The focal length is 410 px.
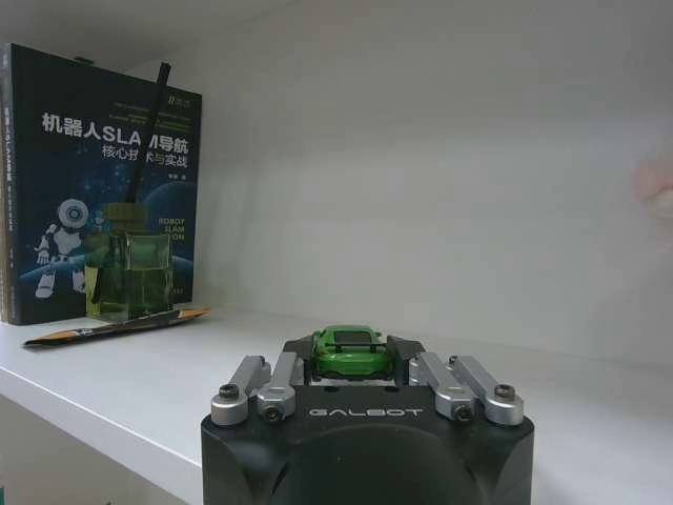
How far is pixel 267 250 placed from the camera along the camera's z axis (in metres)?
0.454

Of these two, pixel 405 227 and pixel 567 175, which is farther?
pixel 405 227

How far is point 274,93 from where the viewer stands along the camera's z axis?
0.436 metres

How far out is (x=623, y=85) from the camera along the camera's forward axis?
26.7 cm

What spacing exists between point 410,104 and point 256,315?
0.256 m

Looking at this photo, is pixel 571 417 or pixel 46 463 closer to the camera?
pixel 571 417

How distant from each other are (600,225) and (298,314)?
0.920 ft

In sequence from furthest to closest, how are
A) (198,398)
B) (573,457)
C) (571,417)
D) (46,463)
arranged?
(46,463), (198,398), (571,417), (573,457)

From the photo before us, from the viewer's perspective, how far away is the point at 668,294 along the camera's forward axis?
0.259 metres

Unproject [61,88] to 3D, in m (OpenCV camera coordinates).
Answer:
(-0.262, -0.161, 0.398)

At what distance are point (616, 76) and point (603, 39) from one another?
0.027 meters

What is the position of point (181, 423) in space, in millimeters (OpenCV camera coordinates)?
(-69, 78, 189)

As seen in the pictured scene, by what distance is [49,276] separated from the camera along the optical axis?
0.400 meters

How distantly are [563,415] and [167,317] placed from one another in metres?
0.320

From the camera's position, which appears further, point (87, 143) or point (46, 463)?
point (46, 463)

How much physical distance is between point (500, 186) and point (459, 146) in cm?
4.6

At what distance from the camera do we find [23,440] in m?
0.525

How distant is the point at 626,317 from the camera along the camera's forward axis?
27.2 cm

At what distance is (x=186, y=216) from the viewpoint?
50.8 cm

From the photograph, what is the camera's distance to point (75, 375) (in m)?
0.251

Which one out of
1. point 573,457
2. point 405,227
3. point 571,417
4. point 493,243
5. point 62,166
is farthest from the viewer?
point 62,166

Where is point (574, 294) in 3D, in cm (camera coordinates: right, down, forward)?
(17.2, 2.8, 28.8)

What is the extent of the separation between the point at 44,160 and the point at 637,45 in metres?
0.492
